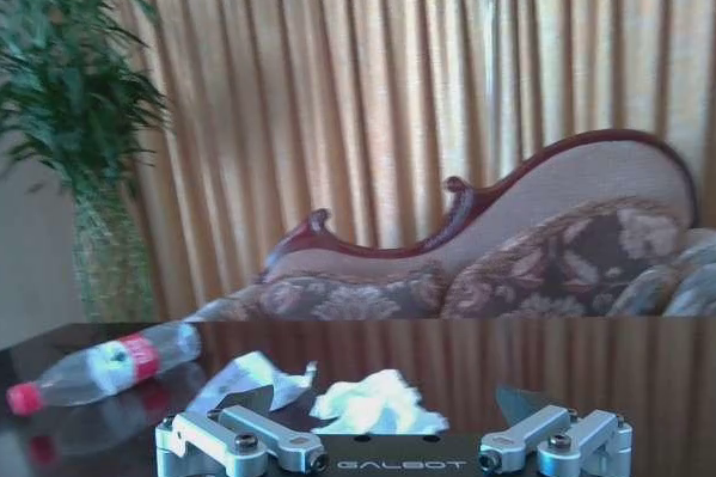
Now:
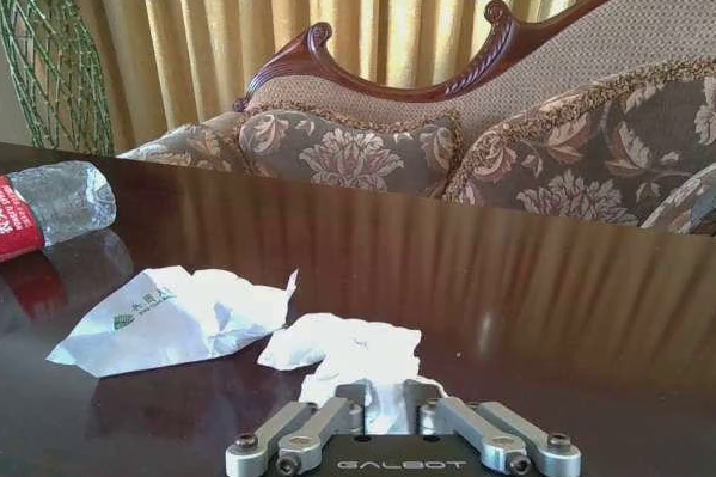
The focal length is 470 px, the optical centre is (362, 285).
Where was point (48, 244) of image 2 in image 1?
[158, 372]
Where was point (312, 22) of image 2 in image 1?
[315, 208]
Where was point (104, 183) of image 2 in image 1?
[191, 332]
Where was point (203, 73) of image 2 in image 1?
[228, 257]
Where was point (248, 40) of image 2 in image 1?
[263, 227]
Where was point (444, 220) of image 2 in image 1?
[406, 330]
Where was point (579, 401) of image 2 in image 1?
[472, 404]
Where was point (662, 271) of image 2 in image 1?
[542, 339]
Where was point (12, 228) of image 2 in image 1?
[145, 361]
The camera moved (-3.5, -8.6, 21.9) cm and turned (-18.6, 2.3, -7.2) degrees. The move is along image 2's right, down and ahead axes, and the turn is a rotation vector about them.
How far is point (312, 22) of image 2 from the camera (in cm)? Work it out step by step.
Match in image 1: (315, 208)
Lens distortion: small
Without the rotation = (315, 208) rotated by (18.6, -2.3, 7.2) degrees = (311, 28)
Disparity in y = 28 - 22 = 6 px, too small to triangulate
Depth by eye ≈ 205.3 cm
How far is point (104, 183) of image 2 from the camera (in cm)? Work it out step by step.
Match in image 1: (191, 332)
Lens distortion: small
Without the rotation = (191, 332) rotated by (18.6, -2.3, 7.2) degrees = (169, 153)
Disparity in x = 169 - 104 = 65 px
Pixels from centre = 169 - 362 = -193 px
Depth = (focal length · move right - pixels from centre · move ahead) / disparity = (470 · (-3.5) - (-193) · 21.9) / 65 = (-1645 - (-4226.7)) / 65 = 2581.7 / 65 = 39.7 cm
